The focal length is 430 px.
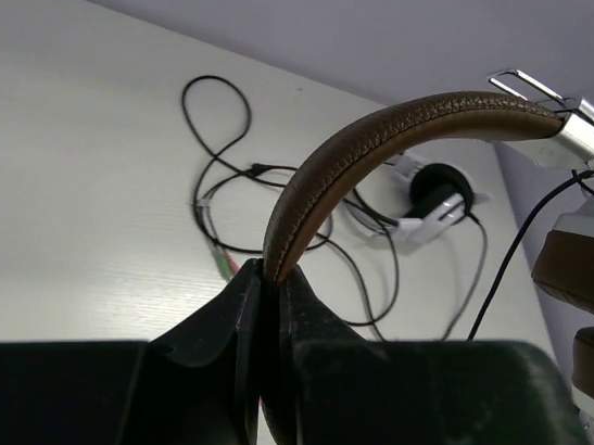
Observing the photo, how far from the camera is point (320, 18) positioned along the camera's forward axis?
58.4 cm

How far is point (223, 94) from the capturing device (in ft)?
1.895

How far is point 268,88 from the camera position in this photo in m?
0.626

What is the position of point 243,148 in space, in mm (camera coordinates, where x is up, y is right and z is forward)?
(98, -70, 561)

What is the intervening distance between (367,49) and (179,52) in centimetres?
27.6

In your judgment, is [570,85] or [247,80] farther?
[570,85]

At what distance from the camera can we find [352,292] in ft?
1.846

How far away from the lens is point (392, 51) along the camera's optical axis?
25.59 inches

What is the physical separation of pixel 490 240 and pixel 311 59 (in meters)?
0.445

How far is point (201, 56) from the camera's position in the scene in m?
0.582

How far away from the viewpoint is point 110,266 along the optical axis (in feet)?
1.376

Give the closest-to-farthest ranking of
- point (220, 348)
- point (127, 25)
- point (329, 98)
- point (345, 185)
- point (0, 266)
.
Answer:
point (220, 348) → point (345, 185) → point (0, 266) → point (127, 25) → point (329, 98)

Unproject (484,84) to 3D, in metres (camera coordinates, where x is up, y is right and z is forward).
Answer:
(0.240, 0.325, 0.738)

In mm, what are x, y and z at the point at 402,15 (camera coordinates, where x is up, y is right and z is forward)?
(288, 147, 591)

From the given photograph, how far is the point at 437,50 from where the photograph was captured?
0.656 metres

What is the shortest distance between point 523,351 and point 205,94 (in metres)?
0.575

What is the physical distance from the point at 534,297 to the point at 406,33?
51.4 cm

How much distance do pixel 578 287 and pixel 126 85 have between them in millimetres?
503

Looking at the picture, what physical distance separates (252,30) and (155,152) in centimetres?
23.6

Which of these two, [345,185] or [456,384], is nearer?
[456,384]

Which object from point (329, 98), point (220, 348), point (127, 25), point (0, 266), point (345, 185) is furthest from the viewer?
point (329, 98)

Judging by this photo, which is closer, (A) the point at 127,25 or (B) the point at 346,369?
(B) the point at 346,369

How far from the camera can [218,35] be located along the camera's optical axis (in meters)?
0.593
